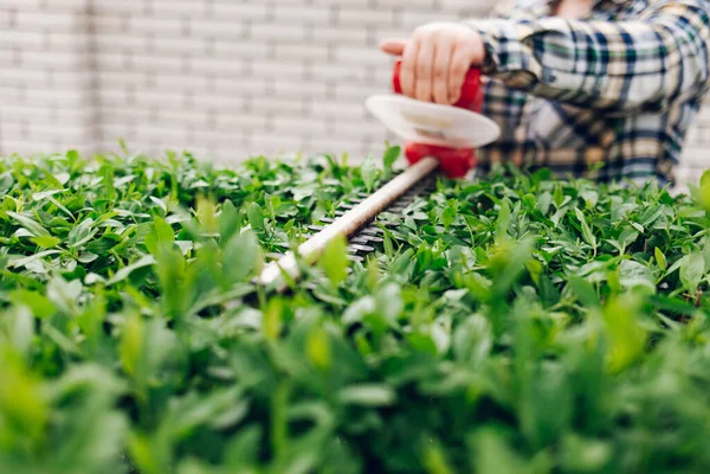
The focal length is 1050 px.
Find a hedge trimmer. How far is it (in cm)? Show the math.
Pixel: (421, 153)
Opposite edges: (263, 283), (481, 91)
Span in pixels = √((481 - 263)² + (283 - 91)²) = 290 px
Actual span ≈ 43.0 cm
Distance = focal length · actual span / span in pixels = 1050 · 43.0 / 290 = 155.7 cm
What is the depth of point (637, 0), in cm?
182.0
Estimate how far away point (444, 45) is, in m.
1.493
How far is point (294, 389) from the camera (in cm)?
88.3
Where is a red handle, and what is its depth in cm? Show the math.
Pixel: (446, 154)
Opposite edges: (445, 173), (470, 69)
Span in pixels = √((470 - 445)² + (173 - 69)²) = 107 px
Actual span ≈ 16.5 cm
Distance = focal length · actual span / span in pixels = 1050 · 16.5 / 107 = 161.9 cm
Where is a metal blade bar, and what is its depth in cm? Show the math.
Pixel: (350, 222)
Opposite edges: (260, 283), (438, 160)
Span in pixels = √((438 - 260)² + (283 - 160)²) = 216 px
Actual span ≈ 24.8 cm
Distance = focal length · actual span / span in pixels = 1050 · 24.8 / 216 = 120.6 cm
